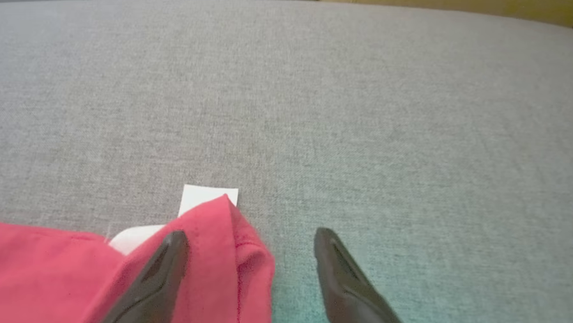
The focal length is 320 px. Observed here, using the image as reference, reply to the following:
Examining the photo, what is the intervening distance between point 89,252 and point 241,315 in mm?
63

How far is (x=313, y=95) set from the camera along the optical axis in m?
0.195

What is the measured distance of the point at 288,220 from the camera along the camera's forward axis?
0.455 ft

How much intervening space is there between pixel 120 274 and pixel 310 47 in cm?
19.1

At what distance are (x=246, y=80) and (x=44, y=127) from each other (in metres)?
0.115

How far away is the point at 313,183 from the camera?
153 millimetres

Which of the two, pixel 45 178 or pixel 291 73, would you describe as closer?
pixel 45 178

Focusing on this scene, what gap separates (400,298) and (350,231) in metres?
0.033

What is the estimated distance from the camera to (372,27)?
26.6 cm

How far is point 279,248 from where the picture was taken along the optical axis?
13.0 centimetres

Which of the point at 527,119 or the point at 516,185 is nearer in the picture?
the point at 516,185

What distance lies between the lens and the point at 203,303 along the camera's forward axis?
100mm

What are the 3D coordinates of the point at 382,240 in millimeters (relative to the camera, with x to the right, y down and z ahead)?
(42, 35, 140)

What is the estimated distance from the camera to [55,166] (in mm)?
140

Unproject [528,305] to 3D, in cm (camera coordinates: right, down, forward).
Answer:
(10.0, 5.9, 13.2)

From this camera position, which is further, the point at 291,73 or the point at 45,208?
the point at 291,73

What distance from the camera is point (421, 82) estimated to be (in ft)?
0.714

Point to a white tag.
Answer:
(206, 196)
